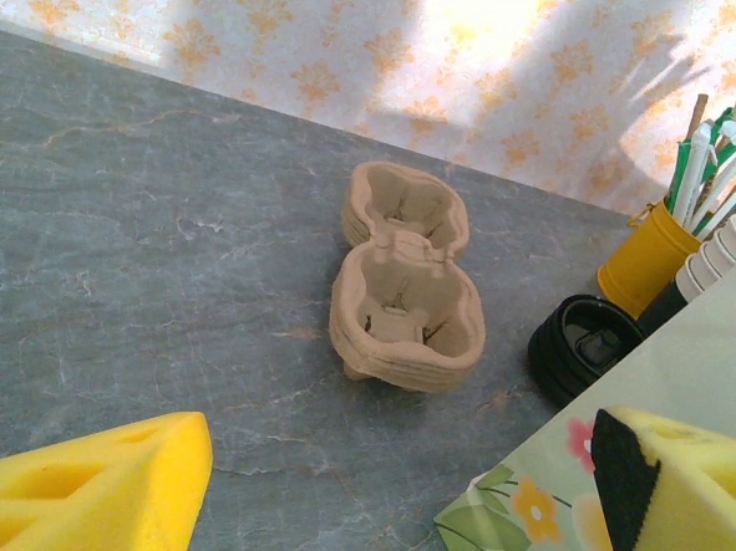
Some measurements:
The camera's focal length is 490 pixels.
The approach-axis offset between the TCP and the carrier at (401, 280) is 25.9 cm.
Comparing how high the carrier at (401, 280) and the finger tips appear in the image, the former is higher.
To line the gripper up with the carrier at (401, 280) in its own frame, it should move 0.2 cm right and 11.0 cm down.
